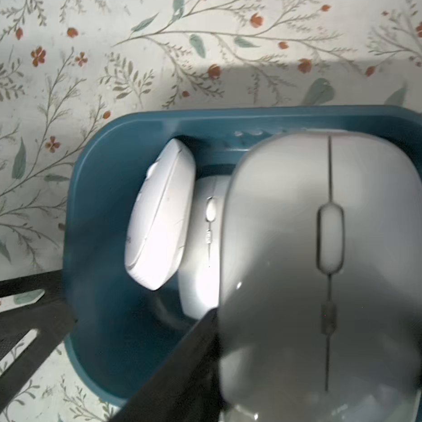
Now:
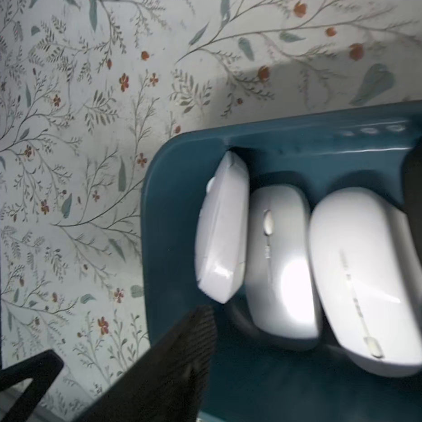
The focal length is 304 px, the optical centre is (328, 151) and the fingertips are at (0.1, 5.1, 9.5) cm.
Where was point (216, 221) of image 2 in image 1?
[160, 203]
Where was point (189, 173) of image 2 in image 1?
[129, 156]
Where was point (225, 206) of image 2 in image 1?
[171, 189]
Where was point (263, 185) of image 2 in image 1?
[207, 175]
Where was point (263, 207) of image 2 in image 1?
[207, 195]
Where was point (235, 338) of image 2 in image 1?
[158, 332]
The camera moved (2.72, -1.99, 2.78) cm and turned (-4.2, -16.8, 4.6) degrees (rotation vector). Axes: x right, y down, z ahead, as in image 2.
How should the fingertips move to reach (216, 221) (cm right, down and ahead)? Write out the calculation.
In image 1: (160, 203)
Lens distortion: small
With the camera's turn undone = (160, 203) rotated by (4.2, 16.8, -4.6) degrees = (267, 184)
Parallax in x = 267 - 216 = 51 px
Pixels from centre = 267 - 328 = -61 px
Depth = (focal length * move right - pixels from centre * move ahead) / parallax = (304 * 2.72 - (-61) * 2.78) / 51 = (826.88 - (-169.58)) / 51 = 996.46 / 51 = 19.5 cm
Right of the camera ≈ -7.2 cm
Down from the camera ≈ 4.2 cm
Offset = (right, down, depth) - fingertips = (-7.2, 4.2, 19.5) - (0.1, 5.1, 9.5) = (-7.3, -0.9, 10.0) cm
If I closed now, would that point be between the fingertips? no
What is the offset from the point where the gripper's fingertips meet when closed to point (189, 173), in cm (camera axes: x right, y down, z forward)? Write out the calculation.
In image 1: (129, 156)
Lens distortion: small
With the camera's turn undone = (129, 156) rotated by (4.2, 16.8, -4.6) degrees = (238, 145)
Parallax in x = 238 - 189 = 49 px
Pixels from centre = 238 - 328 = -90 px
Depth = (focal length * move right - pixels from centre * move ahead) / parallax = (304 * 2.72 - (-90) * 2.78) / 49 = (826.88 - (-250.2)) / 49 = 1077.08 / 49 = 22.0 cm
Right of the camera = (x - centre x) * depth / focal length = (189 - 328) * 22.0 / 304 = -10.1 cm
Down from the camera = (y - centre y) * depth / focal length = (173 - 151) * 22.0 / 304 = 1.6 cm
Offset = (right, down, depth) - fingertips = (-10.1, 1.6, 22.0) - (0.1, 5.1, 9.5) = (-10.2, -3.5, 12.5) cm
If I closed now, would that point be between the fingertips? no
